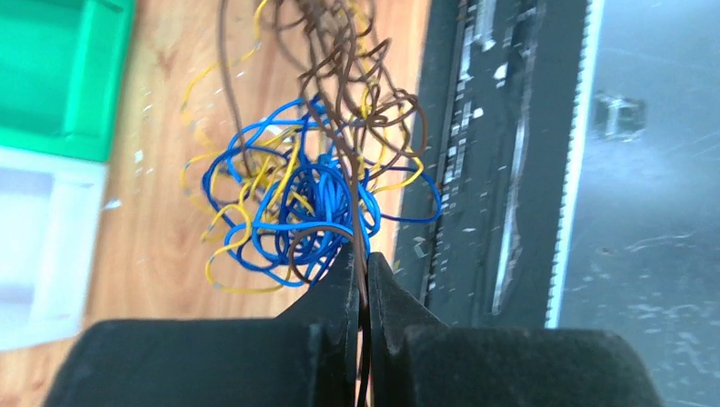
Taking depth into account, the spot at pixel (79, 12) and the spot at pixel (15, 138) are 0.122 metres apart.
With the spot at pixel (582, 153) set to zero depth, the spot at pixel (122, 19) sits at -0.096 metres.
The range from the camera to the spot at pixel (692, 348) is 0.389 metres.
